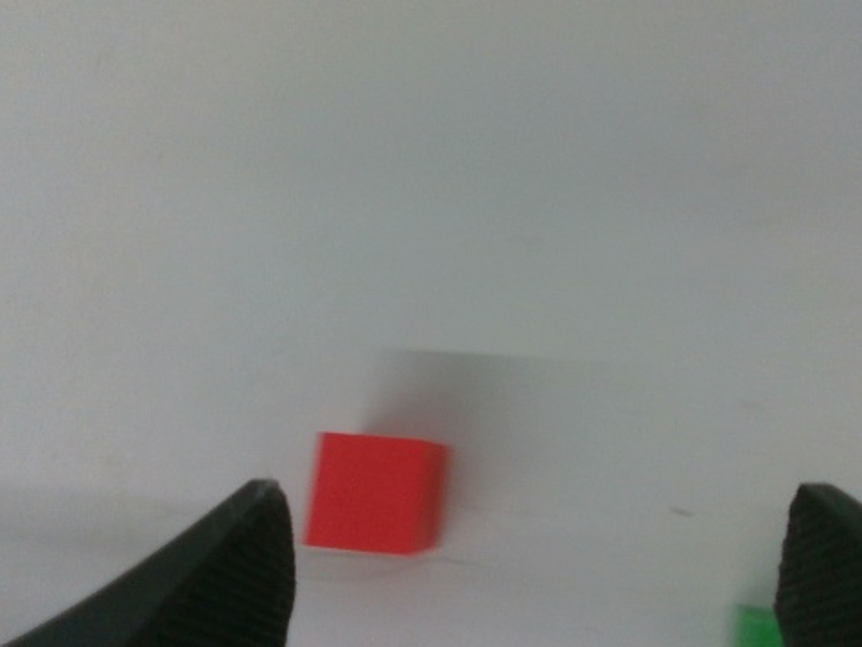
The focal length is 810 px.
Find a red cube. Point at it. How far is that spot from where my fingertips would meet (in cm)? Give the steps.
Where the fingertips would meet: pixel (537, 540), depth ≈ 11.9 cm
Red cube: pixel (378, 484), depth ≈ 35.5 cm
Forward = object depth - fingertip depth = 35.5 - 11.9 = 23.6 cm
Right of the fingertips ≈ -5.7 cm
Down from the fingertips ≈ 3.9 cm
Distance = sqrt(forward^2 + right^2 + down^2) = sqrt(23.6^2 + (-5.7)^2 + 3.9^2) = 24.6 cm
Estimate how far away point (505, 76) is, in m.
0.453
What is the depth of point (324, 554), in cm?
41.6
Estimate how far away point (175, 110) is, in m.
0.479
